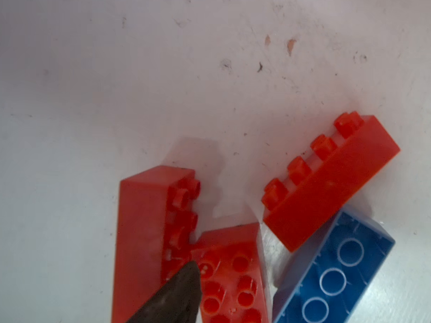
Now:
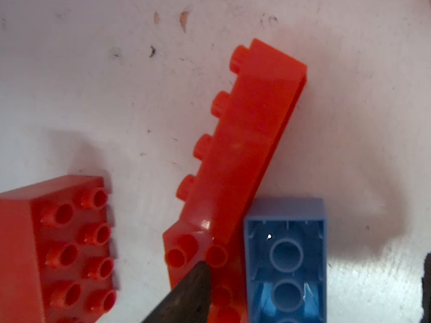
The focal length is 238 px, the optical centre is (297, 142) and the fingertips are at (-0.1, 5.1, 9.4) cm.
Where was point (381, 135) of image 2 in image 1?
out of view
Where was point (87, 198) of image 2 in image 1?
[192, 191]
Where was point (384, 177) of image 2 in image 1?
out of view
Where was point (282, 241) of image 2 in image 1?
[350, 240]
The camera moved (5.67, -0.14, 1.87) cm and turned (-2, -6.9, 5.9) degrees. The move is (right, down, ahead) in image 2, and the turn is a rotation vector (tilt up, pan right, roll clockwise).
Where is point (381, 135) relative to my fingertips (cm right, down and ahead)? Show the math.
Match in image 1: out of view, so can't triangulate
Depth by eye: about 10.7 cm
Right of the camera = (x - centre x) * depth / focal length = (381 - 297) * 10.7 / 238 = 3.8 cm
Down from the camera = (y - centre y) * depth / focal length = (135 - 142) * 10.7 / 238 = -0.3 cm
Offset = (right, down, depth) - fingertips = (3.8, -0.3, 10.7) - (-0.1, 5.1, 9.4) = (3.9, -5.4, 1.3) cm
Between the fingers? no
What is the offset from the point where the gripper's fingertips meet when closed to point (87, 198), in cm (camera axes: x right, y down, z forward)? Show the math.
Match in image 1: (192, 191)
Lens distortion: small
Corrected for the turn = (192, 191) rotated by (2, 6.9, -5.9) degrees = (230, 189)
Shift in x = 230 - 87 = 143 px
Pixels from centre = 230 - 297 = -67 px
Depth = (focal length * move right - pixels from centre * move ahead) / shift = (238 * 5.67 - (-67) * 1.87) / 143 = (1349.46 - (-125.29)) / 143 = 1474.75 / 143 = 10.3 cm
Right of the camera = (x - centre x) * depth / focal length = (87 - 297) * 10.3 / 238 = -9.1 cm
Down from the camera = (y - centre y) * depth / focal length = (198 - 142) * 10.3 / 238 = 2.4 cm
Offset = (right, down, depth) - fingertips = (-9.1, 2.4, 10.3) - (-0.1, 5.1, 9.4) = (-9.0, -2.7, 0.9) cm
Between the fingers? no
